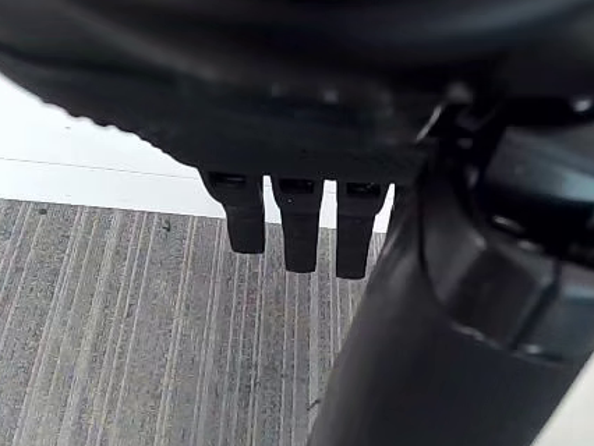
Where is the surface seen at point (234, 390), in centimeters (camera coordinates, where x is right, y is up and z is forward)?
(-9.2, -24.8, 61.8)

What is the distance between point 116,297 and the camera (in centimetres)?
68.7

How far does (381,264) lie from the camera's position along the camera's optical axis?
64 millimetres

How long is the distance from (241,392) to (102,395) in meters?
0.19

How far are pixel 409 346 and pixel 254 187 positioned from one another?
0.08 m

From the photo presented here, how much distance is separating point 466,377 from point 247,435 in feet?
1.99

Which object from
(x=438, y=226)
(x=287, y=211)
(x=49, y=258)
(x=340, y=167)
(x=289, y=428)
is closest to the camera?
(x=438, y=226)

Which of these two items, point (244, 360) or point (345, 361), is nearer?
point (345, 361)

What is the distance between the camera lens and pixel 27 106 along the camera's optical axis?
596 mm

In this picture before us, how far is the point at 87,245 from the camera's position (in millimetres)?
730

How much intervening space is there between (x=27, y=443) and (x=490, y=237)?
0.70 m

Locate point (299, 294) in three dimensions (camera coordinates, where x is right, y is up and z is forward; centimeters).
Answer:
(0.3, -12.1, 71.0)

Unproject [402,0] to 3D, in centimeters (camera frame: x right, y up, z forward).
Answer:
(1.1, 2.2, 4.5)

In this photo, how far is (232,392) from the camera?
617 mm

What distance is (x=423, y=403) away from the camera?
59mm

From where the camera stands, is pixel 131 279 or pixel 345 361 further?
pixel 131 279

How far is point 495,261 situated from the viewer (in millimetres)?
49

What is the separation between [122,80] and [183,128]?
0.041 ft

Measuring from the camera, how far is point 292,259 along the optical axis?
0.16m

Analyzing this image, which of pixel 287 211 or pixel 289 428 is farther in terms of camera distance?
pixel 289 428

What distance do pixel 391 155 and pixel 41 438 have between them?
0.68 metres

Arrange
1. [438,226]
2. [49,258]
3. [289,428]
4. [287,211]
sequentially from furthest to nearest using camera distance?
[49,258] > [289,428] > [287,211] > [438,226]

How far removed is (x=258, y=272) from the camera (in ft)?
2.38
